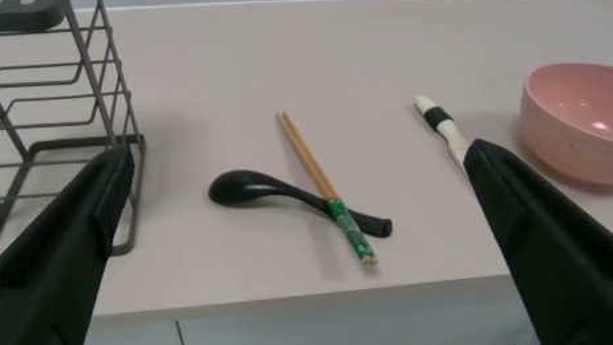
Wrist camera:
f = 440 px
The depth at the knife seen at (447, 132) is 48 cm.
In the real scene, the knife seen at (447, 132) and the spot at (65, 291) are separated by 45 cm, point to point.
Out of the spoon seen at (240, 187) and the spot at (210, 39), the one further from the camera is the spot at (210, 39).
The spot at (190, 344) appears at a camera distance of 37 cm.
